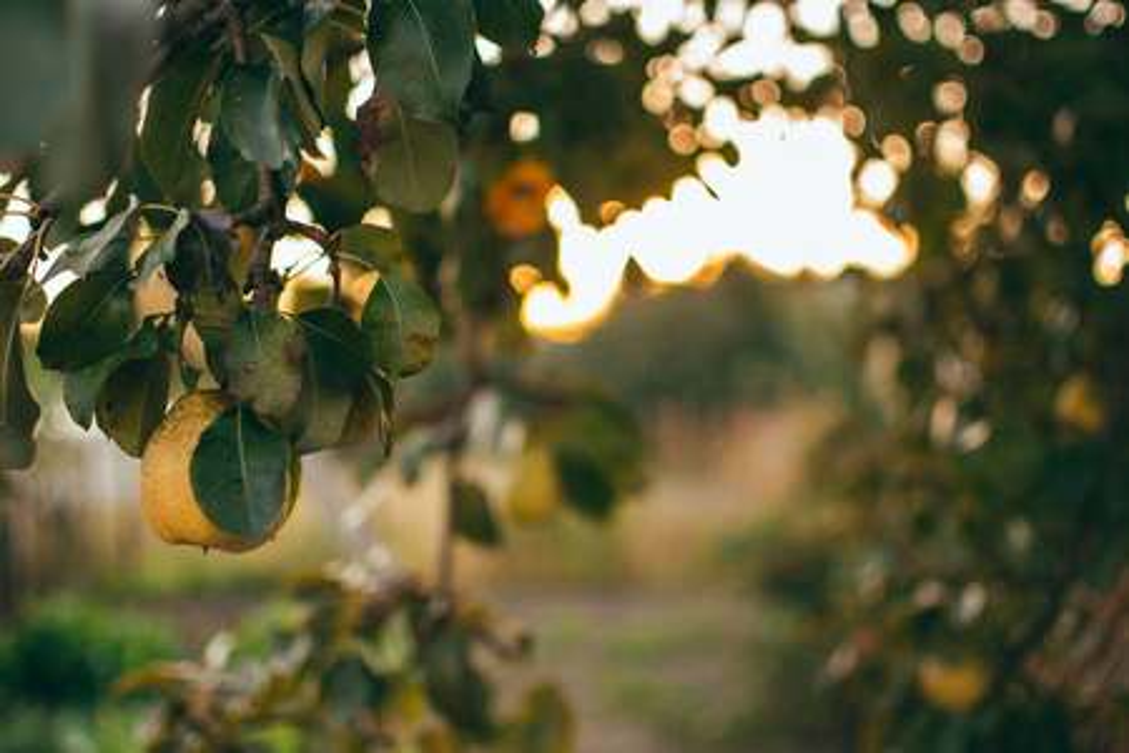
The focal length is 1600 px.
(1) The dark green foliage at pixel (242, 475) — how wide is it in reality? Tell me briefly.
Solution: It measures about 1.5 inches.
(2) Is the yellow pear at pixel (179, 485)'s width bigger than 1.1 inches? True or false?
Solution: True
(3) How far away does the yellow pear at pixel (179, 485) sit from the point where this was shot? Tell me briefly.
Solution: The camera is 27.2 inches from the yellow pear at pixel (179, 485).
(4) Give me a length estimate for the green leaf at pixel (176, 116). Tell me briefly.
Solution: 2.7 inches.
